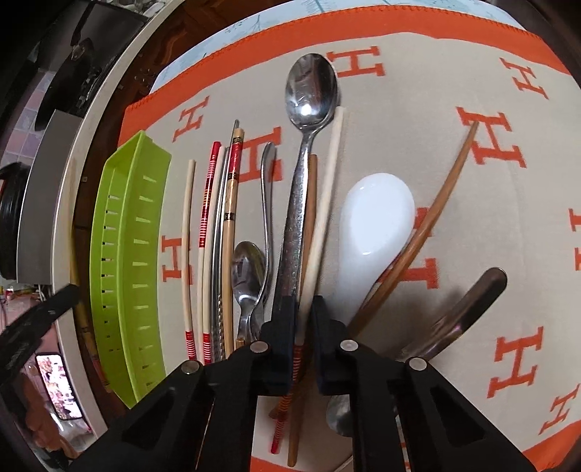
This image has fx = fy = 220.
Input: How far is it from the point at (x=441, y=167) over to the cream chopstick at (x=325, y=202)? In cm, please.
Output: approx. 7.5 centimeters
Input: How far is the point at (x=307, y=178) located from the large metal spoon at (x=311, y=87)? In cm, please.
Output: approx. 6.5 centimeters
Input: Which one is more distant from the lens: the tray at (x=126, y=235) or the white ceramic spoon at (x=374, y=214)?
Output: the tray
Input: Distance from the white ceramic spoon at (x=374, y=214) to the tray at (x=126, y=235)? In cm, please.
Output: approx. 19.5 centimeters
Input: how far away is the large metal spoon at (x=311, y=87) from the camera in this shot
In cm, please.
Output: approx. 12.0 centimeters
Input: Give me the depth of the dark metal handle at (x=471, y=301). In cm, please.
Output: approx. 6.9 centimeters
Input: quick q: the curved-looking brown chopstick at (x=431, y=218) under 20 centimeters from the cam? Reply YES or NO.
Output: YES
